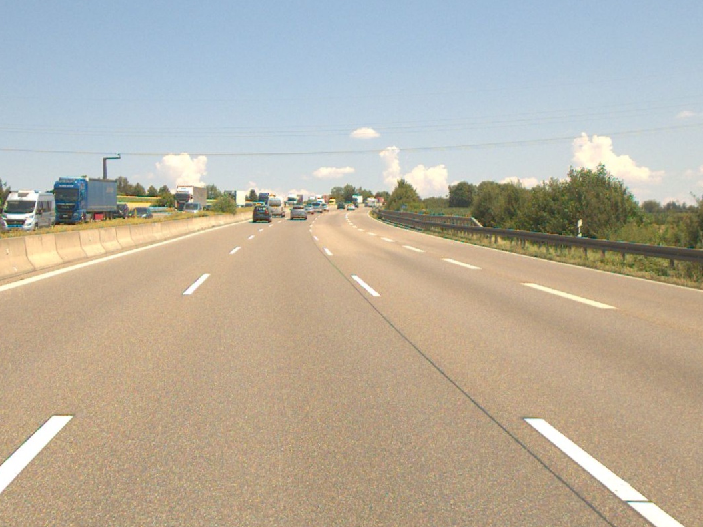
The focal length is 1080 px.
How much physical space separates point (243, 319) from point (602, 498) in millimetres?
9726

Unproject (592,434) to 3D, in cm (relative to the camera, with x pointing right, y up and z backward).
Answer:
(174, -117, -795)

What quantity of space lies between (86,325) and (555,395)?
23.4 ft

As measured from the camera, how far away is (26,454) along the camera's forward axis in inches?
266

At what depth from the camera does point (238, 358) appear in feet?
37.8

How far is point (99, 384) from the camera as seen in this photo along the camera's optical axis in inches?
374

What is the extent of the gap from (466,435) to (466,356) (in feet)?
13.8

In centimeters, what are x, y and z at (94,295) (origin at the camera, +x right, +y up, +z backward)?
(-459, -55, -1912)

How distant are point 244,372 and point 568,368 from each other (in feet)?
11.0

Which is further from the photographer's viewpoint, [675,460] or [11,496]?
[675,460]

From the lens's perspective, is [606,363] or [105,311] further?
[105,311]

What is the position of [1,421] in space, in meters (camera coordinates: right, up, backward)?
(-2.54, -1.09, -7.75)

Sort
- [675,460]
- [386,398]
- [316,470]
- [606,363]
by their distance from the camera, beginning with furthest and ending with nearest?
[606,363]
[386,398]
[675,460]
[316,470]

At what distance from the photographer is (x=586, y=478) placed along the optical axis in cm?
648

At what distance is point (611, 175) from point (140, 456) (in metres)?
47.5

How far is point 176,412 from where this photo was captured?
27.1 feet

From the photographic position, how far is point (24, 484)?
20.1 ft

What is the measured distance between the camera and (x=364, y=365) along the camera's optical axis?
1103 centimetres

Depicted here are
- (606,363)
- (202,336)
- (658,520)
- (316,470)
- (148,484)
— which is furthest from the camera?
(202,336)

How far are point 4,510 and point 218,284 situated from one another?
16910mm

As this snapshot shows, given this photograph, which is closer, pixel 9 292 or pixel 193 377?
pixel 193 377

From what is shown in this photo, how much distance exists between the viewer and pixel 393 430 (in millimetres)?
7761

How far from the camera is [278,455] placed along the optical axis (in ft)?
23.0
